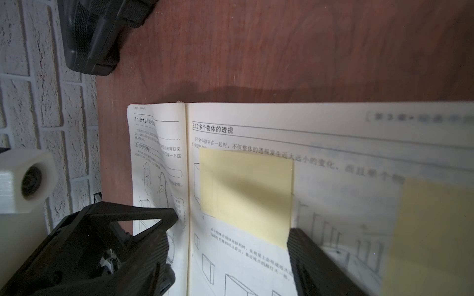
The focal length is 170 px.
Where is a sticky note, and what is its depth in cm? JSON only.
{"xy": [246, 181], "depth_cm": 11.9}
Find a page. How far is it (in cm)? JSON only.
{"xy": [356, 148], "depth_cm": 7.7}
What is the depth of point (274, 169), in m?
0.10
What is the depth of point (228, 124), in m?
0.12
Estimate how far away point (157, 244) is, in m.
0.08
